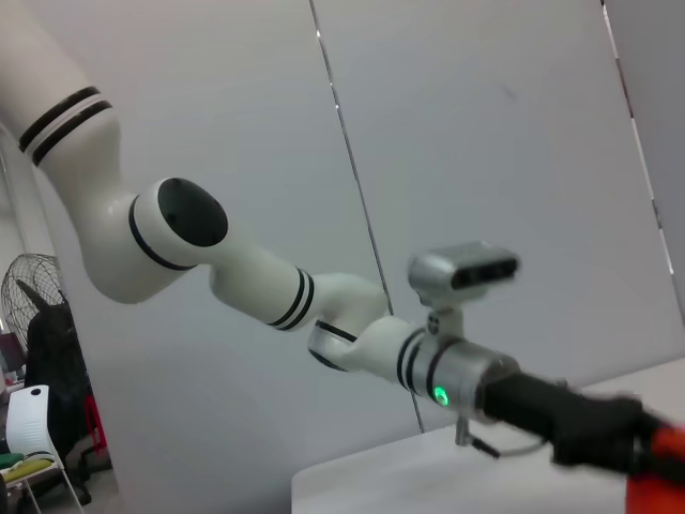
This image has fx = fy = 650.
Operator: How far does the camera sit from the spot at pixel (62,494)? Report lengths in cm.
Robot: about 381.5 cm
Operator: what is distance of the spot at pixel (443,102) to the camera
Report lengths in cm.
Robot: about 92.0 cm
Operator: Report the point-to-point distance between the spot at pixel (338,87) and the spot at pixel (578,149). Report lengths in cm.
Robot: about 35.9 cm
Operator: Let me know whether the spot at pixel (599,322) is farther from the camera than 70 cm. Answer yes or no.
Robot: yes
